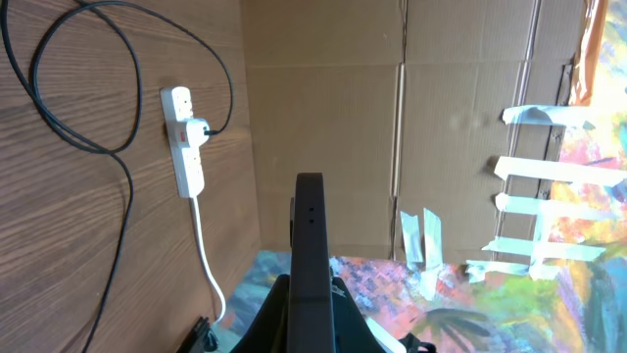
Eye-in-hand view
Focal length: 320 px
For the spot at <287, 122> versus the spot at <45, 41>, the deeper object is the spot at <287, 122>.
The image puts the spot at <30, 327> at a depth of 0.347 meters.
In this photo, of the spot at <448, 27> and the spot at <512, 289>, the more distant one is the spot at <512, 289>.
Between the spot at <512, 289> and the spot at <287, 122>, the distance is 0.888 meters.
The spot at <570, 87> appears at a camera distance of 0.798 meters.
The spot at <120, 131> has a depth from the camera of 0.467 meters.
